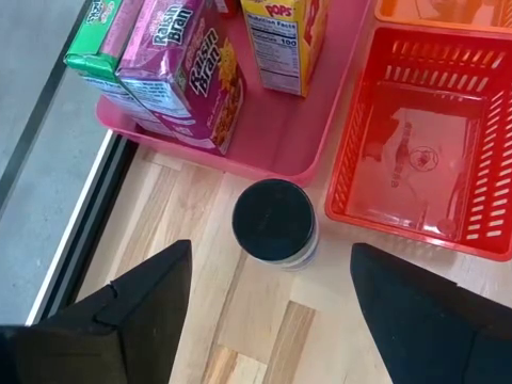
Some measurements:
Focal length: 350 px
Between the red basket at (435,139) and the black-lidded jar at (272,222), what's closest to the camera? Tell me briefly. Closer: the black-lidded jar
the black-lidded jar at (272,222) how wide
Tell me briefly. Just about 45 millimetres.
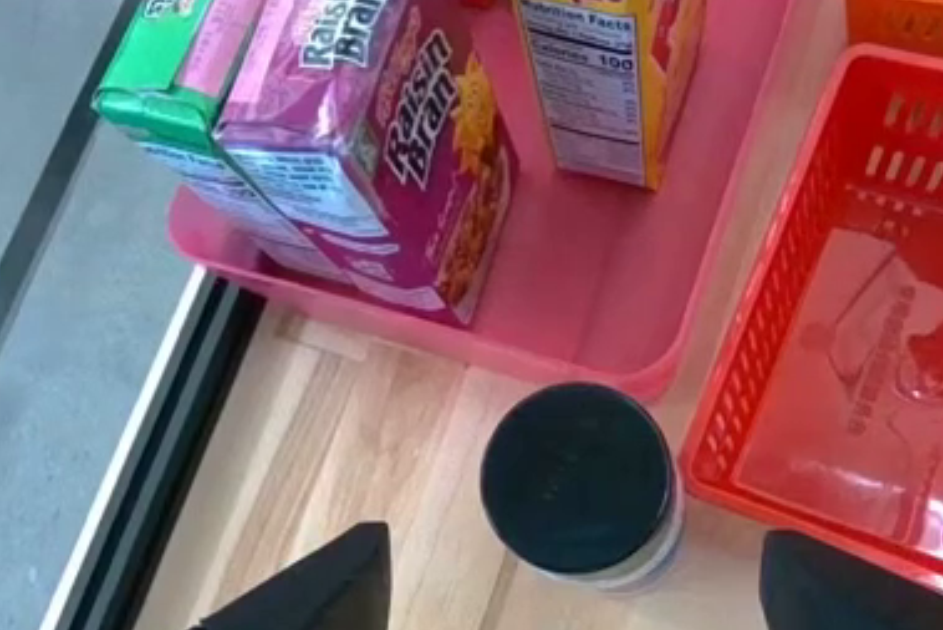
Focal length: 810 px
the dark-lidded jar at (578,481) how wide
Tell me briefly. Just about 45 millimetres.
